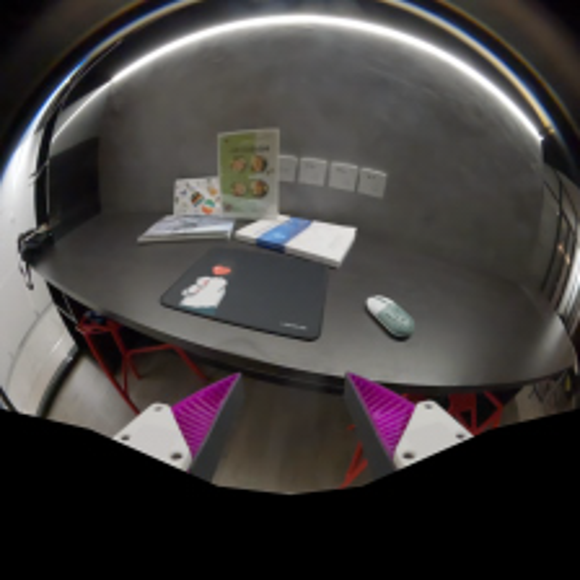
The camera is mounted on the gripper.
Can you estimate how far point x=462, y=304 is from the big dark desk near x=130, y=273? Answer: About 83.3 centimeters.
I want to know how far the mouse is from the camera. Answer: I'd say 36.7 centimeters.
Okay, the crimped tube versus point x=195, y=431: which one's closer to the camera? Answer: I'd need a view that shows the crimped tube, and this one doesn't.
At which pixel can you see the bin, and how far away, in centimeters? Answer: I can't find the bin in this picture.
